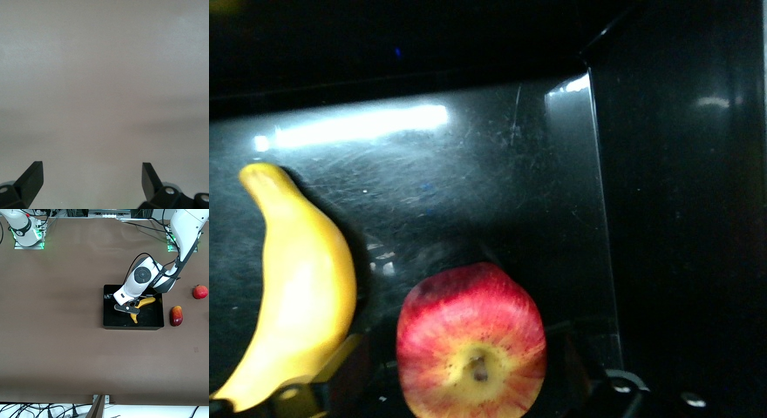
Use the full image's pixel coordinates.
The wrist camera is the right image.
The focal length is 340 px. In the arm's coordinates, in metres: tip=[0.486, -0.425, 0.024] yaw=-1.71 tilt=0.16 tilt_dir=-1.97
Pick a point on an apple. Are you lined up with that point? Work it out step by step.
Apple: pixel (472, 342)
Going straight down, the gripper lands at: (470, 340)
Error right in the image ≈ -0.001 m
Error up in the image ≈ 0.016 m
Image right, in the arm's axes = (cos(yaw), sin(yaw)) = (cos(-1.71), sin(-1.71)) = (-0.139, -0.990)
Image up, in the arm's axes = (-sin(yaw), cos(yaw)) = (0.990, -0.139)
Move = error right * image right + error up * image up = -0.001 * (-0.139, -0.990) + 0.016 * (0.990, -0.139) = (0.016, -0.001) m
Target = tip + move = (0.486, -0.425) + (0.016, -0.001) = (0.502, -0.426) m
Length of the move = sqrt(0.016^2 + (-0.001)^2) = 0.016 m
Lined up (within 0.02 m)? 0.016 < 0.02, so yes
